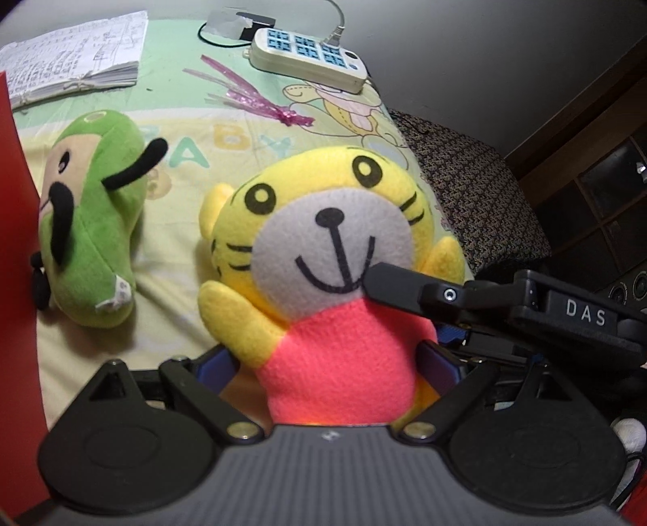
In terms of depth, which comes first from the camera: the baby-print sheet at (227, 117) or the white power strip at (307, 59)?
In the depth comparison of the baby-print sheet at (227, 117) and the white power strip at (307, 59), the closer one is the baby-print sheet.
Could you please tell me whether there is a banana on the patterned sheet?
No, there is no banana on the sheet.
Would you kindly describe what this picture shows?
A black gripper reaches around a yellow plush toy with a pink top, lying on a patterned sheet near a green plush toy, a white power strip, a shiny pink ribbon and some papers with writing on them.
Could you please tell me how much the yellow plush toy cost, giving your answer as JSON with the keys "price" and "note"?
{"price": null, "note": "The price of the yellow plush toy can't be told from the photo."}
